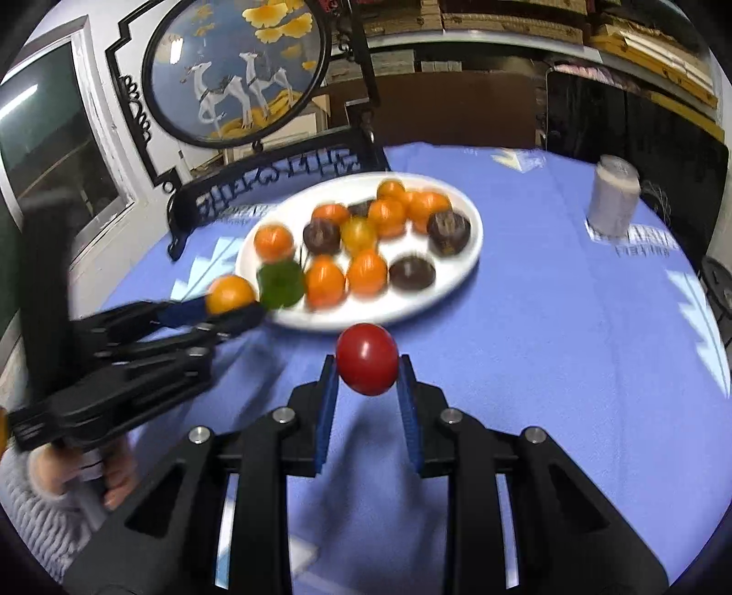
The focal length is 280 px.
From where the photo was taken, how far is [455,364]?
19.1cm

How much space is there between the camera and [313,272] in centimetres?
22.0

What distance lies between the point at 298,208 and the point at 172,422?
293 mm

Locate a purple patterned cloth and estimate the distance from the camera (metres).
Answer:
(549, 343), 0.182 metres

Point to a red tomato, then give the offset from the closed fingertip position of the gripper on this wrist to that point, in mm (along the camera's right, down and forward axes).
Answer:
(366, 358), offset (-1, -10, -21)

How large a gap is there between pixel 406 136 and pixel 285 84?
796mm

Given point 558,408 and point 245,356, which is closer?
point 558,408

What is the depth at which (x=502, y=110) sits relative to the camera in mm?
771

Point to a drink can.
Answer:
(612, 202)

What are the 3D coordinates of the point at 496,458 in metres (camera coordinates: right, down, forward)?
(0.036, 0.046, 0.061)

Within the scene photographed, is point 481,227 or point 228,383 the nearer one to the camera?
point 228,383

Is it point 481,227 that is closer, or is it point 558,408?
point 558,408

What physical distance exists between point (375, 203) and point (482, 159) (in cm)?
28.6

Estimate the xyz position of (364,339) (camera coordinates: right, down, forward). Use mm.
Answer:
(-1, 19, 111)

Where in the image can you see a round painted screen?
[238,68]

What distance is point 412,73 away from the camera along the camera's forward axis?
81.3cm

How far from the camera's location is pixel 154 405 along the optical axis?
82mm

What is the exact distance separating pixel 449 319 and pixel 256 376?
0.539ft

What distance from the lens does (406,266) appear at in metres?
0.224

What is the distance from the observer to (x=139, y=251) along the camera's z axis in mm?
985

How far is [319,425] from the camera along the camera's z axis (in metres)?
0.076
